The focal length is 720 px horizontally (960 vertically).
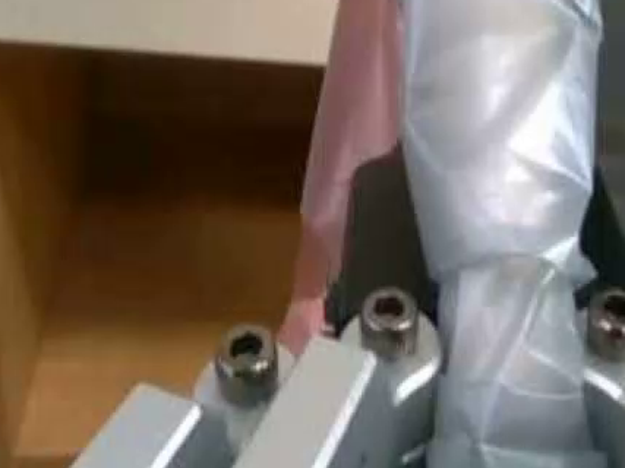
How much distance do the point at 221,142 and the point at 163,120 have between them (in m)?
0.058

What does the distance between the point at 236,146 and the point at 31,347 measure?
0.249 meters

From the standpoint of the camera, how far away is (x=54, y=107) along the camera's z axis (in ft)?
1.645

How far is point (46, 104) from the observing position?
472 mm

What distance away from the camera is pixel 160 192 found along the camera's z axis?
615 mm

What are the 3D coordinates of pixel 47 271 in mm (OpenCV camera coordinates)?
(-175, 17, 506)

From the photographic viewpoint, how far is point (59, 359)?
19.31 inches

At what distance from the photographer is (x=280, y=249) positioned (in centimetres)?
58.7

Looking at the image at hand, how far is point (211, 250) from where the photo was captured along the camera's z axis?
1.885 feet

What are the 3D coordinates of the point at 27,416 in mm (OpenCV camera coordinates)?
(-168, 80, 460)

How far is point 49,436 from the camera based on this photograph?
453 millimetres

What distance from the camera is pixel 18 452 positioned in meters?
0.444

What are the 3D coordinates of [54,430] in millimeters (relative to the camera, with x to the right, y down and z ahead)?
(-151, 86, 457)

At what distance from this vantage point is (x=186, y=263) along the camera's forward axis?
1.842 ft

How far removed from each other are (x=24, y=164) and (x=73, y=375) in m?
0.113
